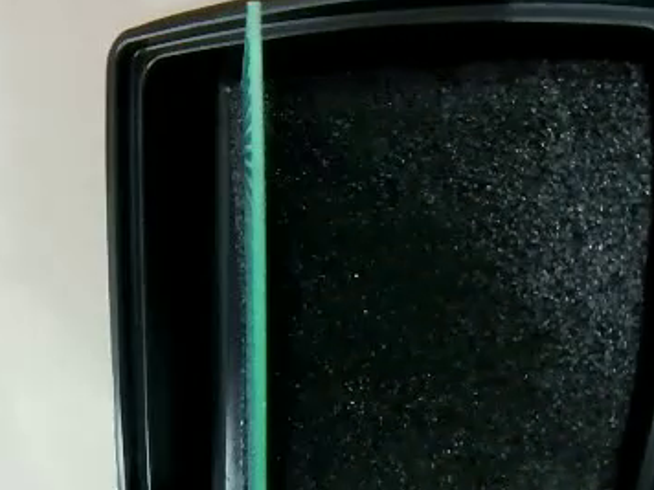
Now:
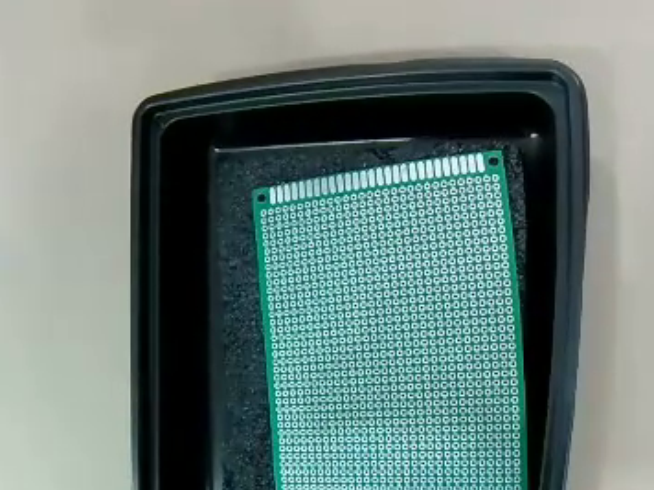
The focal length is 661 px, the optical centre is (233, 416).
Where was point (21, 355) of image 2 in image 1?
[42, 321]
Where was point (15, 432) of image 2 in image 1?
[41, 404]
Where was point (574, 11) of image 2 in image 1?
out of view
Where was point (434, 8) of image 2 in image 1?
out of view
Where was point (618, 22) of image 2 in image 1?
out of view
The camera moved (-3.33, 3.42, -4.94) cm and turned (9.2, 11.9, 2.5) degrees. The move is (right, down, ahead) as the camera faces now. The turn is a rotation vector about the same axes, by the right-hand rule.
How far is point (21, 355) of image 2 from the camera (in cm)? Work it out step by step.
Same point in image 1: (42, 321)
Lens distortion: too large to triangulate
Depth ≈ 28.6 cm
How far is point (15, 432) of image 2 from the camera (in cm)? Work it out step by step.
Same point in image 1: (41, 404)
Lens distortion: too large to triangulate
Depth ≈ 29.5 cm
